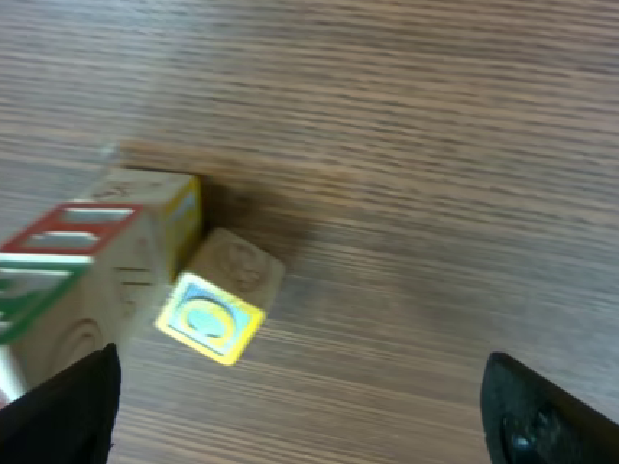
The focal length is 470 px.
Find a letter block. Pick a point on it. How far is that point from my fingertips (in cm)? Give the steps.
Where the fingertips would meet: at (299, 374), depth ≈ 9.5 cm
Letter block: at (226, 288), depth ≈ 14.9 cm
Ahead = object depth − fingertip depth = 14.9 − 9.5 = 5.4 cm
Right of the fingertips ≈ -2.3 cm
Down from the fingertips ≈ -0.8 cm
Distance = √(ahead² + right² + down²) = √(5.4² + (-2.3)² + (-0.8)²) = 5.9 cm
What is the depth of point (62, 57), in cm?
15.6
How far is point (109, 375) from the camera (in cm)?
9.1
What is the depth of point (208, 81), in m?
0.151
